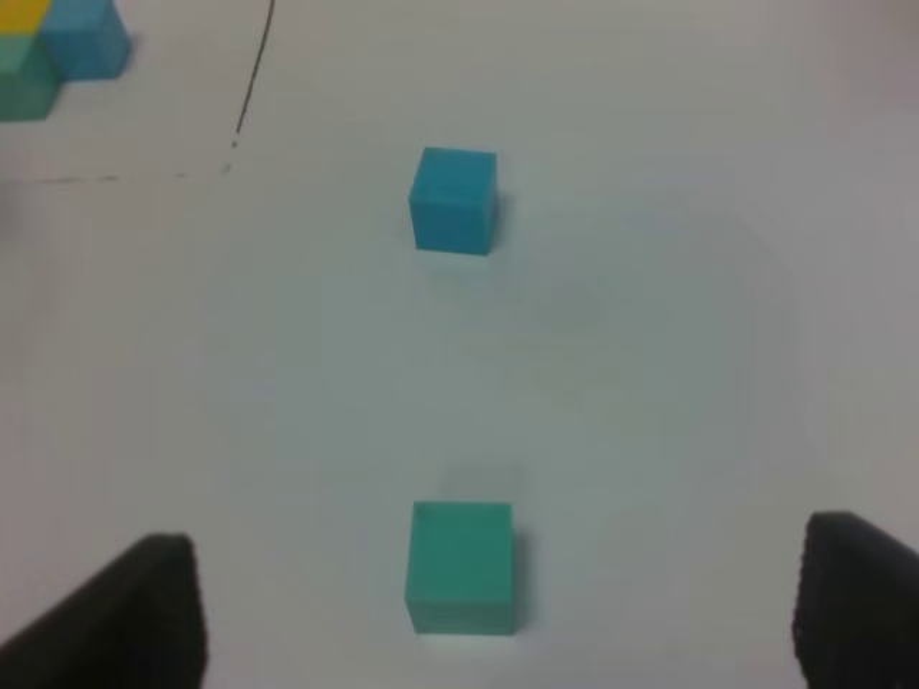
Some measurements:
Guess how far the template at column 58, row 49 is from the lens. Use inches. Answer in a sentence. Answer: The template at column 58, row 49 is at a depth of 20.7 in.
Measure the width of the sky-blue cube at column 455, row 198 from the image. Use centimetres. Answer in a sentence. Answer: Edge to edge, the sky-blue cube at column 455, row 198 spans 4.3 cm.
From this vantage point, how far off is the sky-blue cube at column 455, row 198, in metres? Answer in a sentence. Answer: From where the picture was taken, the sky-blue cube at column 455, row 198 is about 0.426 m away.
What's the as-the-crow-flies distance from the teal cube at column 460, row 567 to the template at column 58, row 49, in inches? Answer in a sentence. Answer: Between the teal cube at column 460, row 567 and the template at column 58, row 49, the distance is 16.1 in.
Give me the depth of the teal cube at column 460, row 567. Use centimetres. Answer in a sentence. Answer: The teal cube at column 460, row 567 is at a depth of 31.3 cm.
